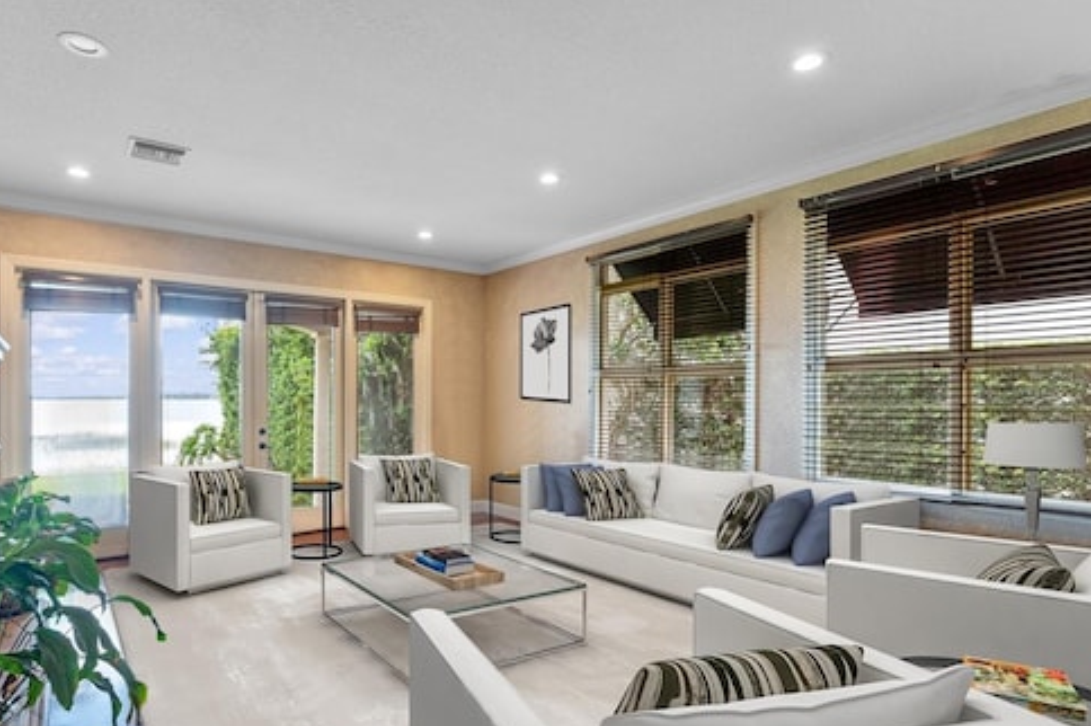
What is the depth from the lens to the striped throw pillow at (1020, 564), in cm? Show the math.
Edge pixels: (978, 573), (1074, 586)
Actual size parallel to the image plane ≈ 30.9 cm
Apparent size = √((1074 − 978)² + (586 − 573)²) = 97 px
Focal length ≈ 670 px
Depth = focal length × actual size / apparent size = 670 × 30.9 / 97 = 213.4 cm
